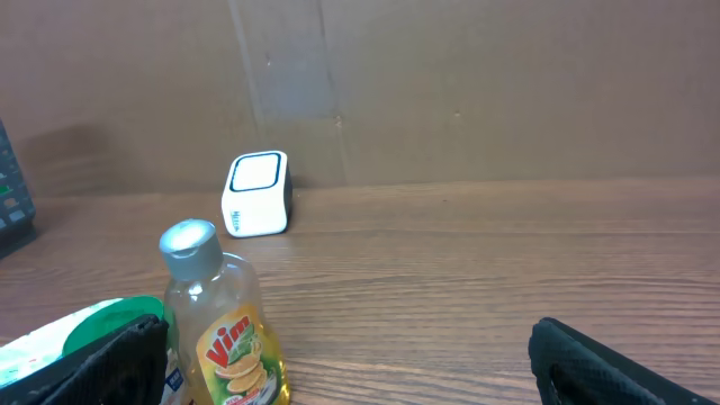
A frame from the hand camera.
[request] Given the gripper's current pointing direction, how far ahead of the fingertips is the bottle @ (221, 335)? I need it in m. Digits only.
[reply] 0.094
[request] Which direction and how far sideways to align the fingertips with the bottle @ (221, 335)? I need it in m.
[reply] left 0.083
